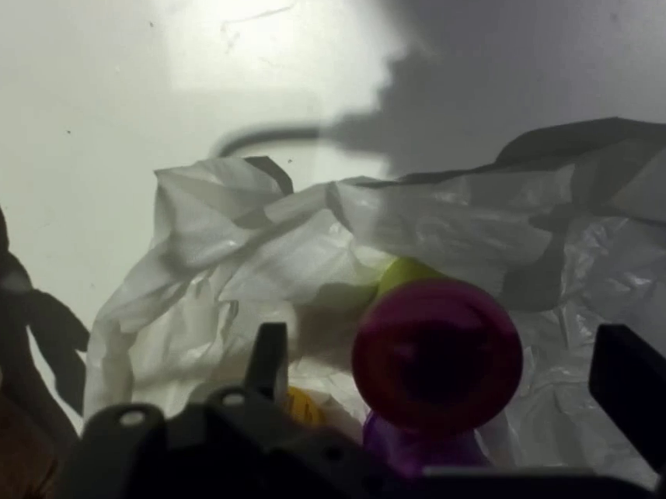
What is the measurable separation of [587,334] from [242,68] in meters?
0.161

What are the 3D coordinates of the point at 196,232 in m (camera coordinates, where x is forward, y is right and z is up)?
(0.166, -0.040, 0.005)

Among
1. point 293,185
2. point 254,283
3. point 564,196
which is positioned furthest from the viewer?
point 293,185

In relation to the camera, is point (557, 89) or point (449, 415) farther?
point (557, 89)

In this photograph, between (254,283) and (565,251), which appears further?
(254,283)

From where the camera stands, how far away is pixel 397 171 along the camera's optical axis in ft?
0.689

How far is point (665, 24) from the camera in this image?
0.188 m

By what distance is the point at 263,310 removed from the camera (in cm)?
20.7

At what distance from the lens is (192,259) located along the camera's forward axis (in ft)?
0.553

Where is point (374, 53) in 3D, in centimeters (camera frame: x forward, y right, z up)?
(19.9, 1.4, 6.8)

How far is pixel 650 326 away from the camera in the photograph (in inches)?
8.23

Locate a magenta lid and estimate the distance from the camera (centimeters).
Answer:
[437, 358], 16.7 centimeters

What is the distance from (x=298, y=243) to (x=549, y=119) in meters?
0.098

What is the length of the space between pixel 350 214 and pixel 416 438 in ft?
0.264

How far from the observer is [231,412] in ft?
0.360

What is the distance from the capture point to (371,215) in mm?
173

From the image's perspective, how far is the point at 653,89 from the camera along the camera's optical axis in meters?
0.195

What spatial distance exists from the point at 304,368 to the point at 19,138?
141mm
